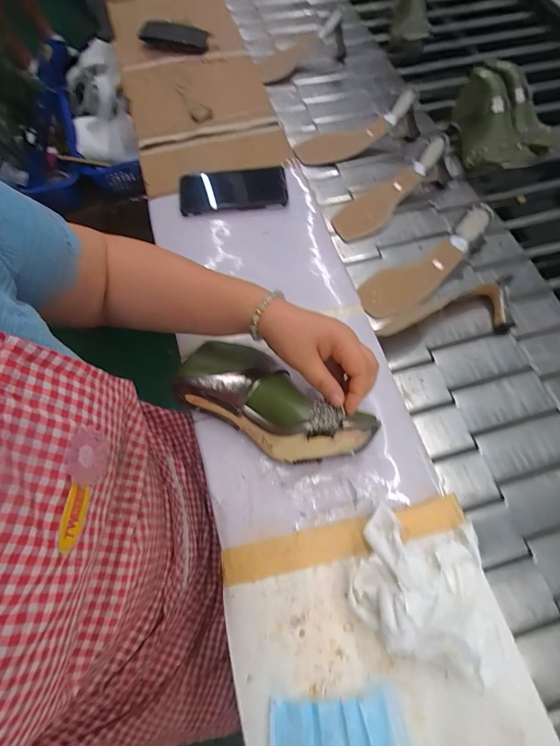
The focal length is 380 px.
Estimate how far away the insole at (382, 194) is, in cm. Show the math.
Opposite edges: (335, 233), (447, 142)
True span across the line of sight ≈ 24.4 cm
Span in the image = √((447 − 335)² + (233 − 142)²) = 144 px
Depth = focal length × true span ÷ span in the image = 380 × 24.4 ÷ 144 = 64.4 cm
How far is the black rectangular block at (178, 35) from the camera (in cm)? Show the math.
Opposite edges: (138, 32), (208, 42)
True span across the line of sight ≈ 14.4 cm
Span in the image = √((208 − 138)² + (42 − 32)²) = 71 px
Depth = focal length × true span ÷ span in the image = 380 × 14.4 ÷ 71 = 77.1 cm
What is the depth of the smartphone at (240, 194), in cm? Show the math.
Opposite edges: (178, 196), (287, 185)
True span across the line of sight ≈ 16.9 cm
Span in the image = √((287 − 178)² + (196 − 185)²) = 110 px
Depth = focal length × true span ÷ span in the image = 380 × 16.9 ÷ 110 = 58.4 cm
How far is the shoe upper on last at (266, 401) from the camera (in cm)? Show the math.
Opposite edges: (185, 358), (353, 454)
True span across the line of sight ≈ 21.3 cm
Span in the image = √((353 − 185)² + (454 − 358)²) = 193 px
Depth = focal length × true span ÷ span in the image = 380 × 21.3 ÷ 193 = 41.9 cm
